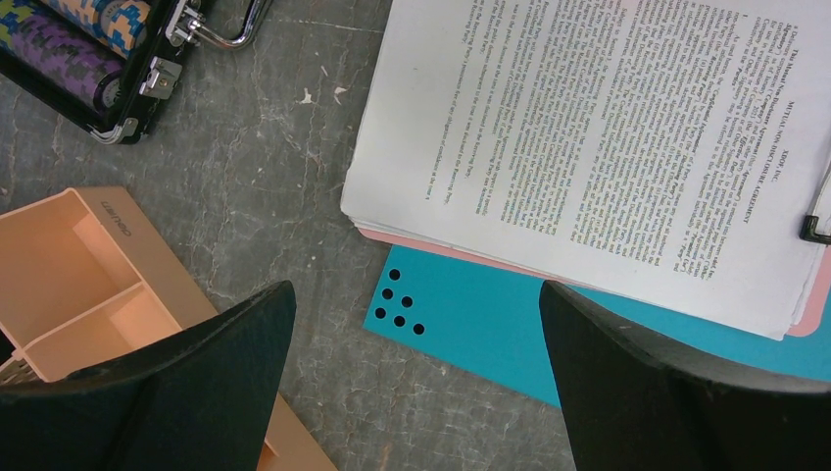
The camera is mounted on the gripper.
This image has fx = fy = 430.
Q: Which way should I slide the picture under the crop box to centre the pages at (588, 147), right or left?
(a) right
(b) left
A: (b)
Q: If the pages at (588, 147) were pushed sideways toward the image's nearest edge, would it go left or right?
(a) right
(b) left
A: (a)
